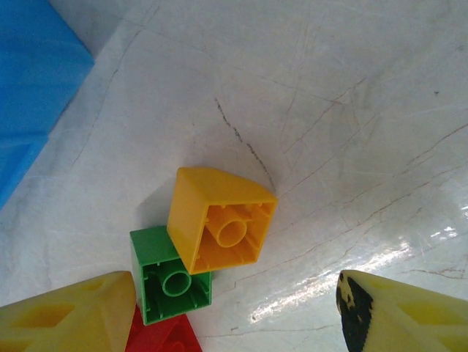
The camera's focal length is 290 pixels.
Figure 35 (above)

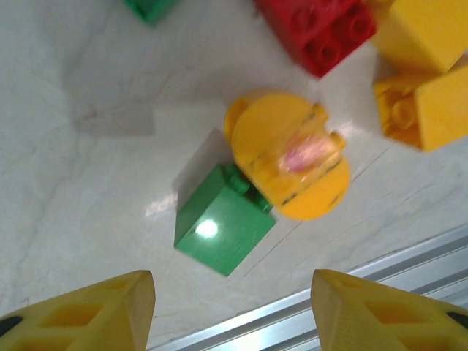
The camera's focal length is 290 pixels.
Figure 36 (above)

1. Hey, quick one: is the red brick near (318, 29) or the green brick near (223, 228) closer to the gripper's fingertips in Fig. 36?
The green brick.
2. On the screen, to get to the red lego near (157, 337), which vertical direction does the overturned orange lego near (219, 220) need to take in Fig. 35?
Down.
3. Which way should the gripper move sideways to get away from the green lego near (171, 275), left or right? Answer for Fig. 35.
Right.
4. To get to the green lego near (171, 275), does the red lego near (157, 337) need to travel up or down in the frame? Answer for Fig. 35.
Up.
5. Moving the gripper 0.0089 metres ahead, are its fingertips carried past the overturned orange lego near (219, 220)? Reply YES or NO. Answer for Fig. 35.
NO.
